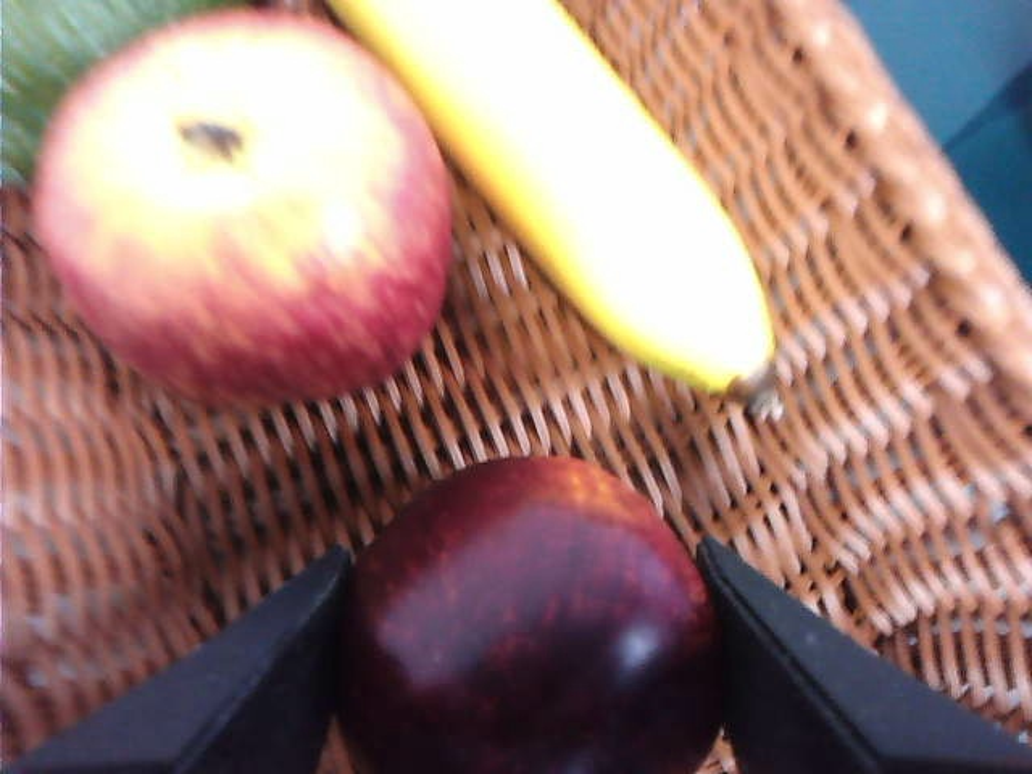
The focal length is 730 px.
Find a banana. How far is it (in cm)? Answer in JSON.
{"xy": [565, 184], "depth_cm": 14.6}
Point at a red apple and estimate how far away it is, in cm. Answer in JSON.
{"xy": [244, 200], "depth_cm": 11.2}
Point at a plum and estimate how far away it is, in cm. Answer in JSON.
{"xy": [531, 620], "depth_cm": 9.6}
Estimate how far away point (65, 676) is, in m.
0.12
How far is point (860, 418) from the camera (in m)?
0.15
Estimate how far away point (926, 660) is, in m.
0.15
